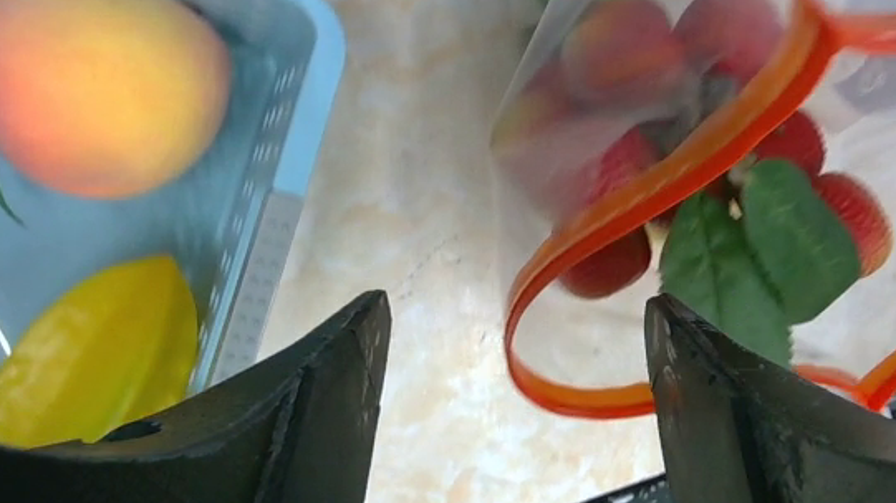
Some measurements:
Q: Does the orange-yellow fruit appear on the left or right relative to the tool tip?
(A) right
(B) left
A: (B)
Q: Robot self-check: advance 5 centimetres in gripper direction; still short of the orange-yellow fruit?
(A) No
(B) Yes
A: (B)
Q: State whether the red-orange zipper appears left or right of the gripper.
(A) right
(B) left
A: (A)
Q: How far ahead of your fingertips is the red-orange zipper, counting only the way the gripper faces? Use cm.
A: 1.0 centimetres
